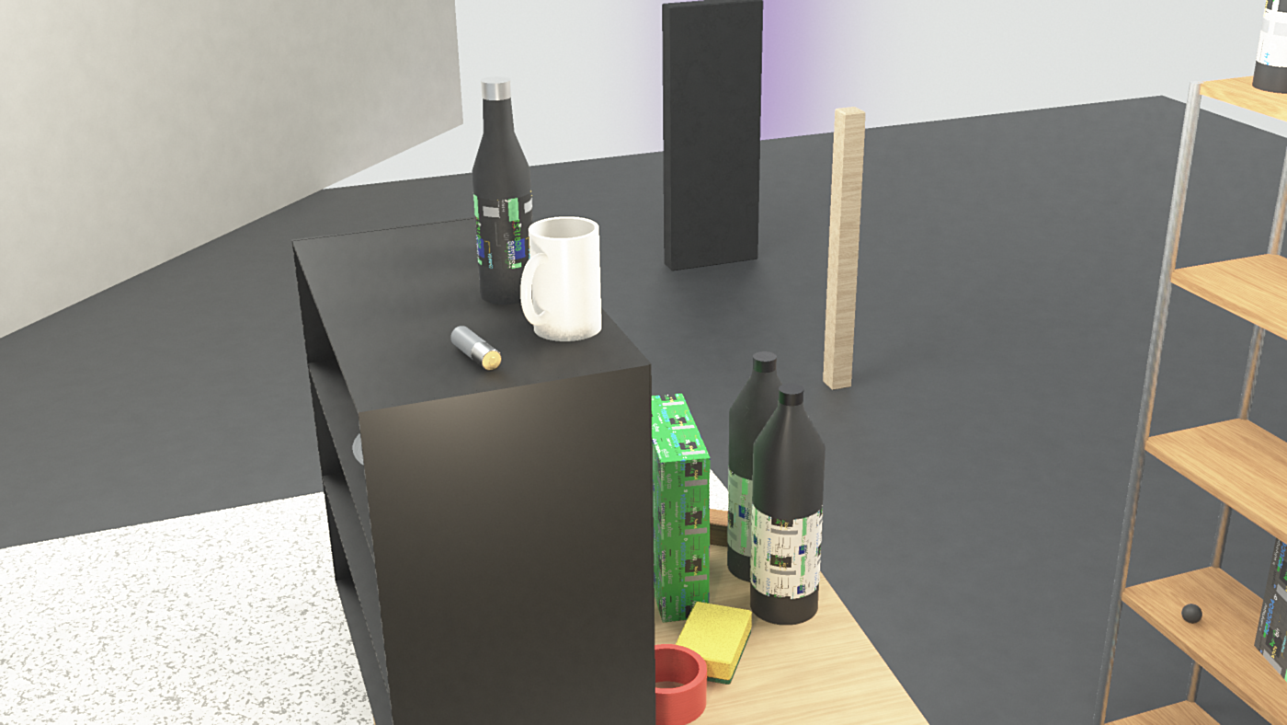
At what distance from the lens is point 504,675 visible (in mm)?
1397

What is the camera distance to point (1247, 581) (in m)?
3.161

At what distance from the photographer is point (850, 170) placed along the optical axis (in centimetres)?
382.9

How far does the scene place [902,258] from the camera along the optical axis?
5.103m

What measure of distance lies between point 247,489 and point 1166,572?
2285 millimetres

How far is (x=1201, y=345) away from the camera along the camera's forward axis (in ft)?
14.303

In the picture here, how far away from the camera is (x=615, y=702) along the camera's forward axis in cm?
146.0

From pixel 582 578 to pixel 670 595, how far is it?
15.01 inches

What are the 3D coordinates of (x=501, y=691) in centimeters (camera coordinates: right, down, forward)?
(-14.4, 33.4, 140.4)

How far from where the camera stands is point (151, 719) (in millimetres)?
1602

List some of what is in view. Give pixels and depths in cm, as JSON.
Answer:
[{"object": "sponge", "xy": [717, 638], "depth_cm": 167.3}, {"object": "battery", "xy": [476, 348], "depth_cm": 131.0}]

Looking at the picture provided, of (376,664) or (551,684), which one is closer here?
(551,684)

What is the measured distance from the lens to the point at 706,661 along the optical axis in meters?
1.638

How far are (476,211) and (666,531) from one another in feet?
1.634

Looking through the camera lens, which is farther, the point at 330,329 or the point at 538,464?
the point at 330,329

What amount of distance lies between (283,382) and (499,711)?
2967 mm

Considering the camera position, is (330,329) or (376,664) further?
(376,664)

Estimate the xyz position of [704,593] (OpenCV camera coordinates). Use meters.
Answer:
(0.077, 0.293, 1.751)
